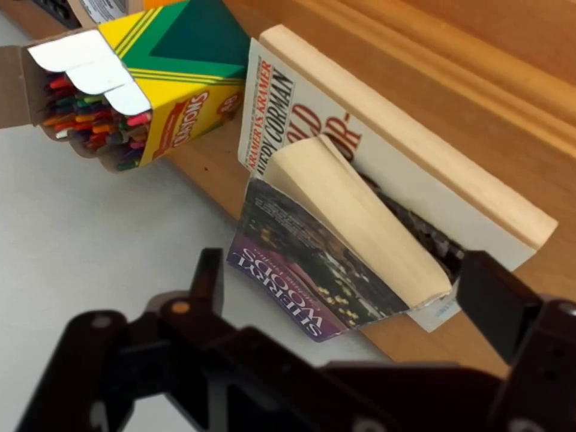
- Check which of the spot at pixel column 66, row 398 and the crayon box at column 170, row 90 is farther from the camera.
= crayon box at column 170, row 90
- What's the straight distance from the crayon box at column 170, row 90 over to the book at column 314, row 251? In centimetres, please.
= 12.2
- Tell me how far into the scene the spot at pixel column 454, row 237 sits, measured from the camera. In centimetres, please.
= 22.5
